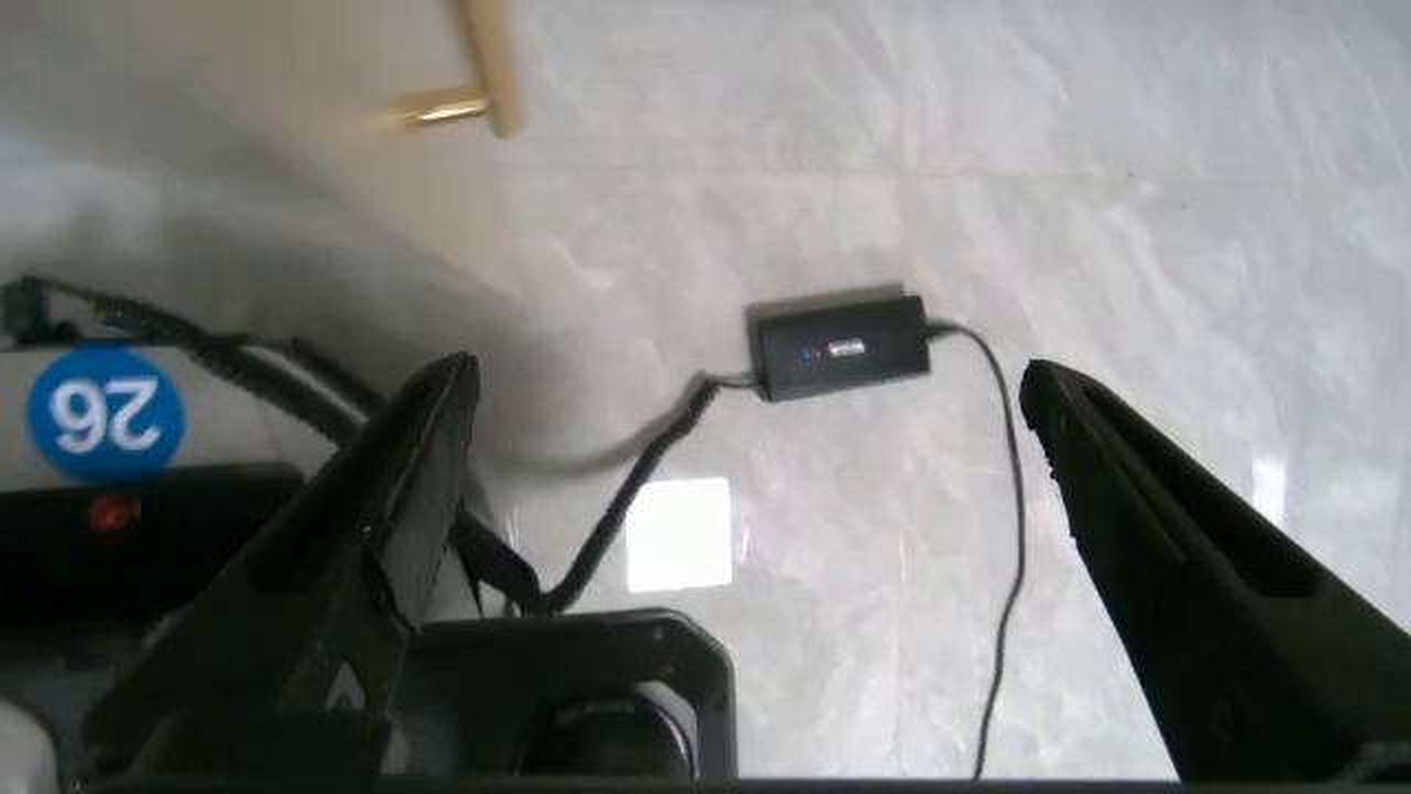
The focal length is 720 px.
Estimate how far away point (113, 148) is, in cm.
70.8
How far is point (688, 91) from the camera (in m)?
0.807
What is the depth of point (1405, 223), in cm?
101.3
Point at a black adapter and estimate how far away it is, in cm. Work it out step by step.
Location: (849, 345)
Opposite edges: (755, 360), (928, 333)
Size in the image = √((928 − 755)² + (360 − 333)²) = 175 px
Real size ≈ 20.6 cm
Distance = focal length × real size ÷ size in the image = 720 × 20.6 ÷ 175 = 84.8 cm
